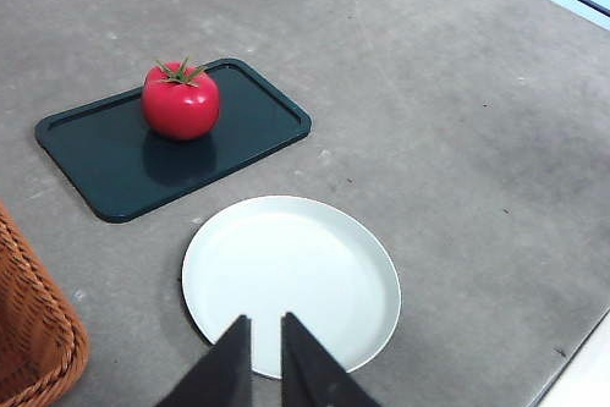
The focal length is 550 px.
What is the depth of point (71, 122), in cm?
58.9
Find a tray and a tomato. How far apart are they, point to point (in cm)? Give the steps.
Tray: pixel (128, 171), depth ≈ 55.1 cm
Tomato: pixel (180, 95), depth ≈ 55.2 cm
Difference across the image ≈ 9.1 cm
Depth difference = 55.2 − 55.1 = 0.1 cm
Total distance = √(difference across the image² + depth difference²) = √(9.1² + 0.1²) = 9.1 cm
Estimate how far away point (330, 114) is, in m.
0.67
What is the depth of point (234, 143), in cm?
60.1
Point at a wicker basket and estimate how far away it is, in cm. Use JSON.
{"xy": [33, 355], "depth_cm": 39.2}
